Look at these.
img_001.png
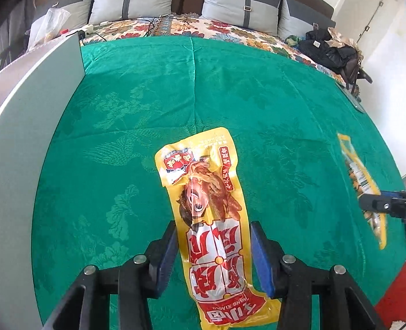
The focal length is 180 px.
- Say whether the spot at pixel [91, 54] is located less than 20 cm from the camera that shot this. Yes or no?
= no
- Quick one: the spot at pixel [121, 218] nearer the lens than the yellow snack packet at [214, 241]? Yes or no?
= no
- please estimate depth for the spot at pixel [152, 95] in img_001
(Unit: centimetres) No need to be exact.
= 24
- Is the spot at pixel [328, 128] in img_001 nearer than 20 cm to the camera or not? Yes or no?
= no
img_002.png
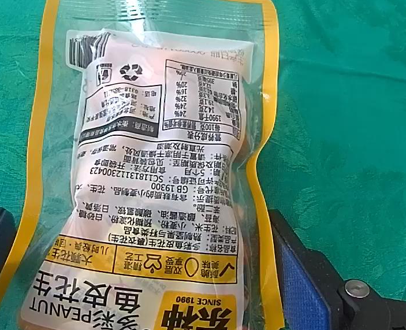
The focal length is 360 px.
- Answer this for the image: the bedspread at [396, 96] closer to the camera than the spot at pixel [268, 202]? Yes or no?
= no
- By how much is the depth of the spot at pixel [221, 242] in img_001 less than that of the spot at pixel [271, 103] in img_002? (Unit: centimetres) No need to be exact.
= 3
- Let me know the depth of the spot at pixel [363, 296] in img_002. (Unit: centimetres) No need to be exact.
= 8
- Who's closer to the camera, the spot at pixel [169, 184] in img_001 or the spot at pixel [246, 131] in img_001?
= spot at pixel [169, 184] in img_001
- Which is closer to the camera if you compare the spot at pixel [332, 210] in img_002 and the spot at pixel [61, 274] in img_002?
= spot at pixel [61, 274] in img_002
